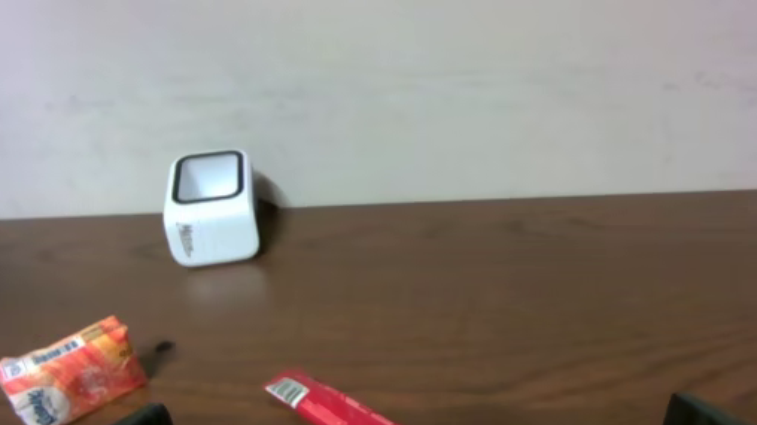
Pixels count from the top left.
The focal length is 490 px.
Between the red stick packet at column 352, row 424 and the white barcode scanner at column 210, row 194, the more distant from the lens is the white barcode scanner.
